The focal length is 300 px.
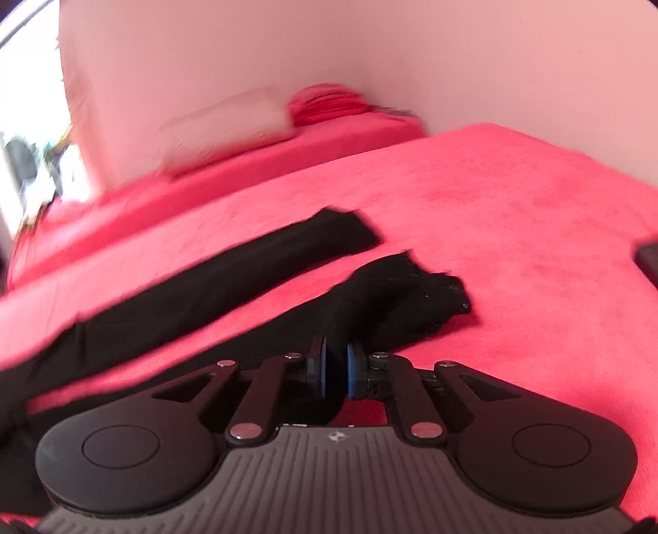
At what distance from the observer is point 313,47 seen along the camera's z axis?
4.139 feet

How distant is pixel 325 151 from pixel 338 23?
943mm

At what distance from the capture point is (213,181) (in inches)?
34.17

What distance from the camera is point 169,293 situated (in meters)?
0.28

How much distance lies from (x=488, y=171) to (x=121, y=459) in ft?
1.44

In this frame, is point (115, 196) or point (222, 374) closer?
point (222, 374)

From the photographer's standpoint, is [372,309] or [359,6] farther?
[359,6]

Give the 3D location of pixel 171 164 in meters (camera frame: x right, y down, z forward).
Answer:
(-0.567, -0.357, 0.903)

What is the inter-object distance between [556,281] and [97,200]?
1.61 m

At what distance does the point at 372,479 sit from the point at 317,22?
1722 mm

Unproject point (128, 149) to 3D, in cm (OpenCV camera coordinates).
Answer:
(-111.2, -63.5, 127.9)

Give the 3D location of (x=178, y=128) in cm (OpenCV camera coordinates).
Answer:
(-55.3, -49.0, 89.6)

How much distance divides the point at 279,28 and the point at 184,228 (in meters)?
1.34

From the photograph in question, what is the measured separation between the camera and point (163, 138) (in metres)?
0.88

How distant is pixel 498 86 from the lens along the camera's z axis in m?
0.60

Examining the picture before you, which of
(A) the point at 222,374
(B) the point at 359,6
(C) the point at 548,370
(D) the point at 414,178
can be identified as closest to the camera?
(A) the point at 222,374

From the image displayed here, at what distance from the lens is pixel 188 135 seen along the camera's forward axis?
0.89 metres

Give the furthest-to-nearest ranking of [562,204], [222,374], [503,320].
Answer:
[562,204]
[503,320]
[222,374]

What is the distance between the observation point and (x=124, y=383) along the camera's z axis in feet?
0.66

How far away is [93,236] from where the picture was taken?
807mm

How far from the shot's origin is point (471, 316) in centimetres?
18.8

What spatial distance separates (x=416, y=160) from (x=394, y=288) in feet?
1.15

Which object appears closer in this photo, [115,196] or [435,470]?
[435,470]
